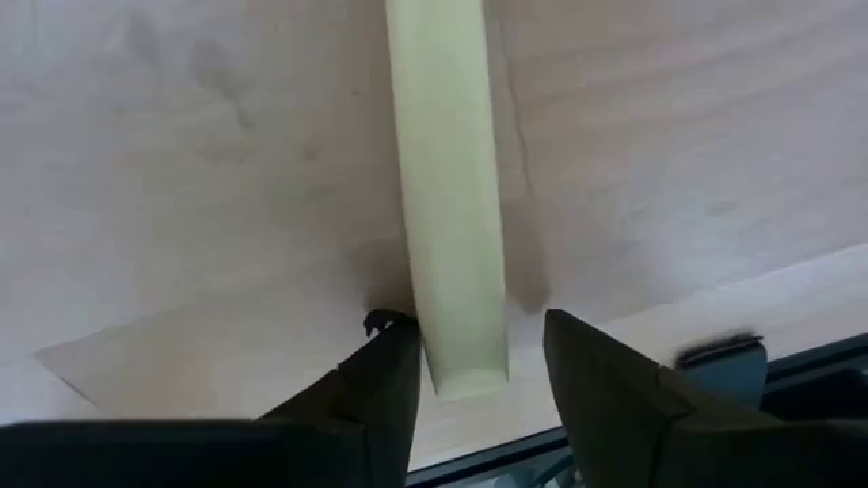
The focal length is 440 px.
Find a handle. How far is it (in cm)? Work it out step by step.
Location: (448, 204)
Edges: (401, 201), (497, 193)
Size in the image = √((497 − 401)² + (201 − 193)²) = 96 px
True size ≈ 1.5 cm
Depth = focal length × true size / size in the image = 440 × 1.5 / 96 = 6.9 cm
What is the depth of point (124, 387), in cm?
9.4
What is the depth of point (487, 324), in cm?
7.7
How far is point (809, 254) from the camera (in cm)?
9.7
